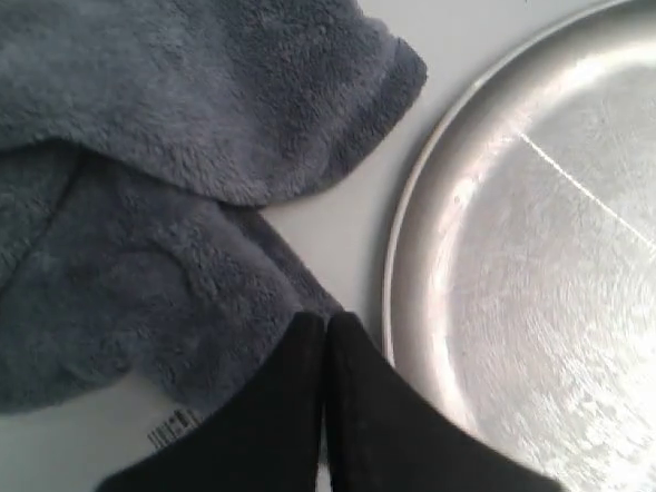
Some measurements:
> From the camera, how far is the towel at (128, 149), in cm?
17.4 centimetres.
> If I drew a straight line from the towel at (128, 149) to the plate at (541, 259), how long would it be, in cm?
16.1 centimetres.
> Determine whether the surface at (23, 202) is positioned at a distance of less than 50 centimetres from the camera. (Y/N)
Y.
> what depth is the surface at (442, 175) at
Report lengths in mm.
228 millimetres.
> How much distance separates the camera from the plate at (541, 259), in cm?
22.2 centimetres.
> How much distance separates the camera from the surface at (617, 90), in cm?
22.8 centimetres.
